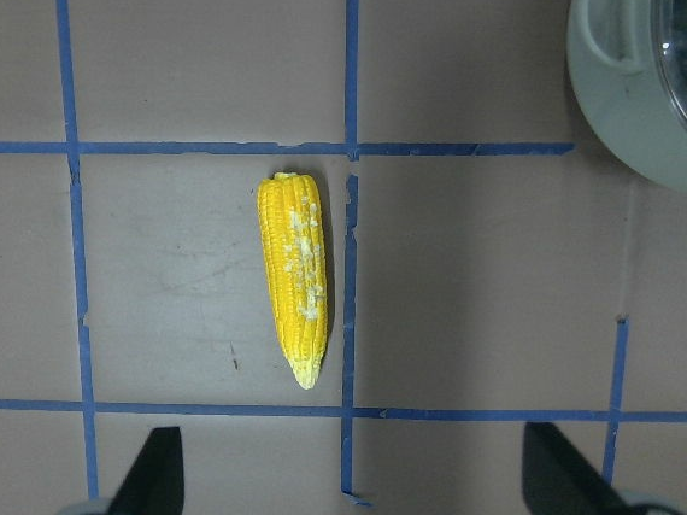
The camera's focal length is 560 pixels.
[request] What distance along the pointing axis separates the jaws from the lid @ (669, 0)? (Unit: millimeters) Digits only.
[reply] 190
[request] what's the forward distance to the corn @ (289, 198) from the fingertips along the gripper's pointing direction
(Unit: millimeters) Digits only.
[reply] 297
[request] From the jaws, how far left or right is the lid @ (669, 0)? (Unit: millimeters) Digits only. Count left as positive.
[reply] -206
[request] Is the corn @ (289, 198) left or right of the gripper, and by how much? (Unit: millimeters) Digits only. Use signs: + is left.
[reply] 25
